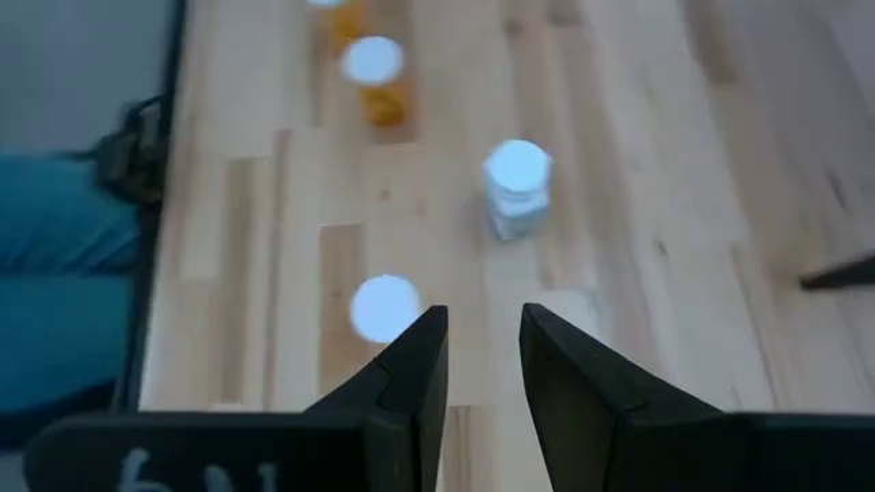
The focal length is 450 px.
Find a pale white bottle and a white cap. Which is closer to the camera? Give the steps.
Pale white bottle: pixel (517, 164), depth ≈ 29.7 cm
White cap: pixel (372, 60), depth ≈ 35.3 cm
Depths: 29.7 < 35.3
Answer: pale white bottle
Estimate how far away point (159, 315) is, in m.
0.365
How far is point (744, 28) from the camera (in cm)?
42.4
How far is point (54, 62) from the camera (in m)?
1.350
